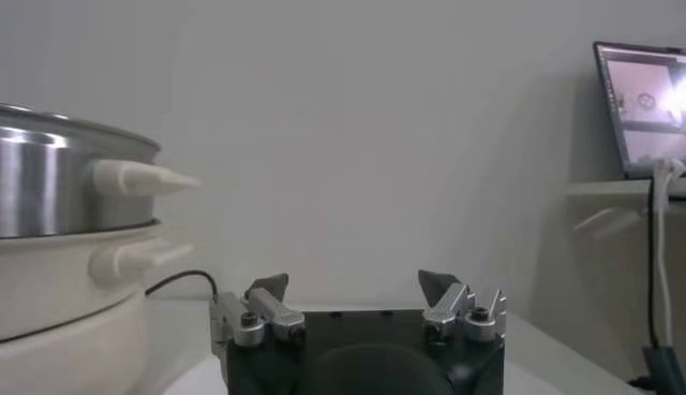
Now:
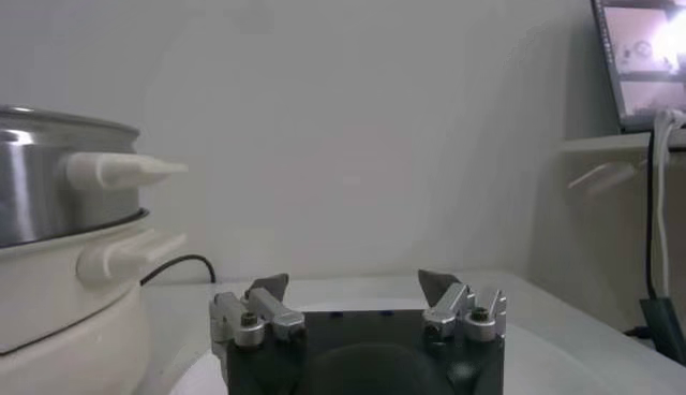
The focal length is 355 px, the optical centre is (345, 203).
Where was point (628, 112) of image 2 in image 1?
[631, 159]
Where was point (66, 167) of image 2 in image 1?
[93, 171]
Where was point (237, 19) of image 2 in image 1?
[260, 51]
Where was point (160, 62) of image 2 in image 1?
[185, 86]
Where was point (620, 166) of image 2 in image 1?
[624, 212]
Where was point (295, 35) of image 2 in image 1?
[313, 69]
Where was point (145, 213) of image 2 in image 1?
[156, 222]
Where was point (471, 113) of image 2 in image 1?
[477, 151]
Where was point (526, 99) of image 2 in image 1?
[532, 141]
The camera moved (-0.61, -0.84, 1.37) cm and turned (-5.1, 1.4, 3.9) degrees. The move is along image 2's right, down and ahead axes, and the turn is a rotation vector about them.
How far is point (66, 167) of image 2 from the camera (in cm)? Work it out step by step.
Match in image 1: (93, 171)
Lens distortion: small
With the camera's turn undone = (93, 171) rotated by (5.1, -1.4, -3.9) degrees = (74, 156)
Parallax in y = 156 - 167 = -11 px
Pixels from centre = 156 - 203 = -47 px
Depth = (focal length × move down - pixels from centre × move ahead) / parallax = (355 × (-0.84) - (-47) × 1.37) / (-11) = (-298.2 - (-64.39)) / (-11) = -233.81 / (-11) = 21.3 cm
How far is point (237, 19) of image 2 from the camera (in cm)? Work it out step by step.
Match in image 1: (260, 51)
Lens distortion: small
With the camera's turn undone = (260, 51) rotated by (5.1, -1.4, -3.9) degrees = (235, 18)
Parallax in x = 235 - 237 = -2 px, too small to triangulate
Depth by eye ≈ 54.2 cm
